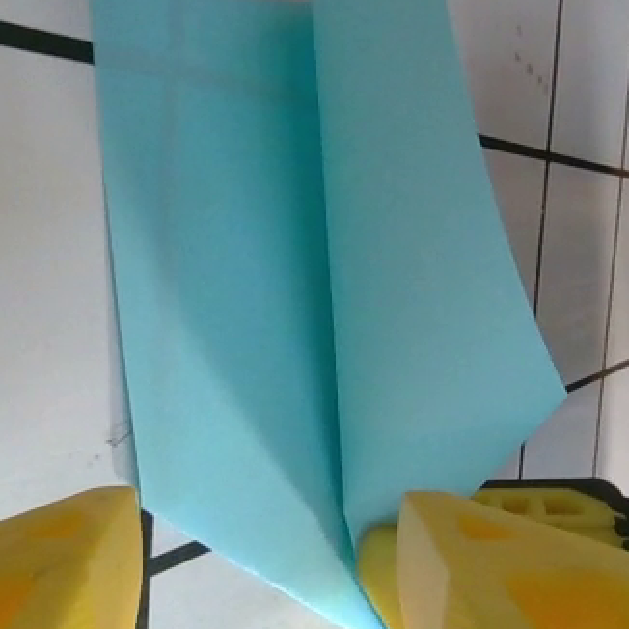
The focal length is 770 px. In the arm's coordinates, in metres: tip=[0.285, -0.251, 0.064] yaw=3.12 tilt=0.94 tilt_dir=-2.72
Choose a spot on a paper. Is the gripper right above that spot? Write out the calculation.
Paper: pixel (311, 381)
Going straight down, the gripper lands at: (13, 430)
Gap right in the picture ≈ 0.082 m
Gap up in the picture ≈ -0.008 m (as if seen from straight overhead; perspective puts the point's pixel above the landing spot)
Picture right, in the arm's axes = (cos(yaw), sin(yaw)) = (cos(3.12), sin(3.12)) = (-1.000, 0.022)
Picture up, in the arm's axes = (-sin(yaw), cos(yaw)) = (-0.022, -1.000)
Move = gap right * picture right + gap up * picture up = 0.082 * (-1.000, 0.022) + (-0.008) * (-0.022, -1.000) = (-0.082, 0.010) m
Goal = tip + move = (0.285, -0.251) + (-0.082, 0.010) = (0.203, -0.241) m
Length of the move = sqrt((-0.082)^2 + 0.010^2) = 0.083 m
Lined up (within 0.02 m)? 0.083 >= 0.02, so no
